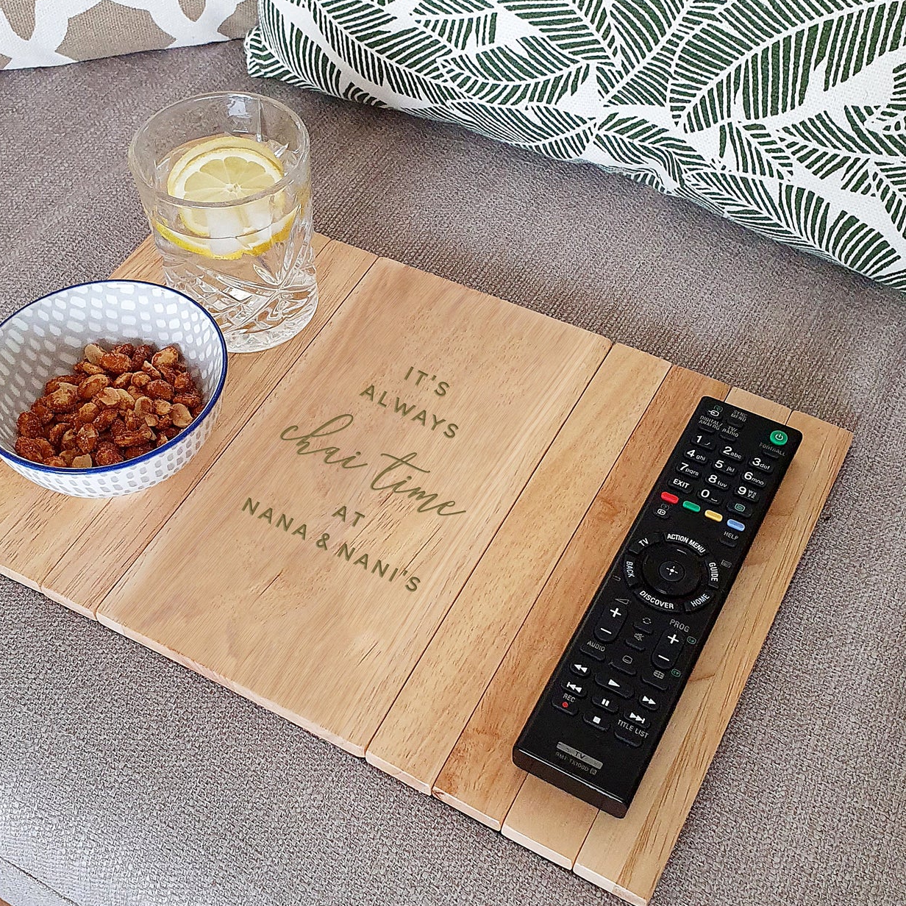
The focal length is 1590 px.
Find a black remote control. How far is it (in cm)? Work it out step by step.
Pixel: (655, 607)
Edges: (566, 789), (751, 413)
Span in the image = √((751 − 566)² + (789 − 413)²) = 419 px
Actual span ≈ 17.0 cm
Distance from the camera = focal length × actual span ÷ span in the image = 1590 × 17.0 ÷ 419 = 64.5 cm
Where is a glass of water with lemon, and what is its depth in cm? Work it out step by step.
Pixel: (232, 211)
Edges: (196, 96), (273, 343)
Span in the image = √((273 − 196)² + (343 − 96)²) = 259 px
Actual span ≈ 11.9 cm
Distance from the camera = focal length × actual span ÷ span in the image = 1590 × 11.9 ÷ 259 = 73.1 cm
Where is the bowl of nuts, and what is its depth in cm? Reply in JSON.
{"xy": [101, 387], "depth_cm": 69.8}
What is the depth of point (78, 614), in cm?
68.5
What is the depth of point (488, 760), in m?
0.626
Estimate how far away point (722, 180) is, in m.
0.769
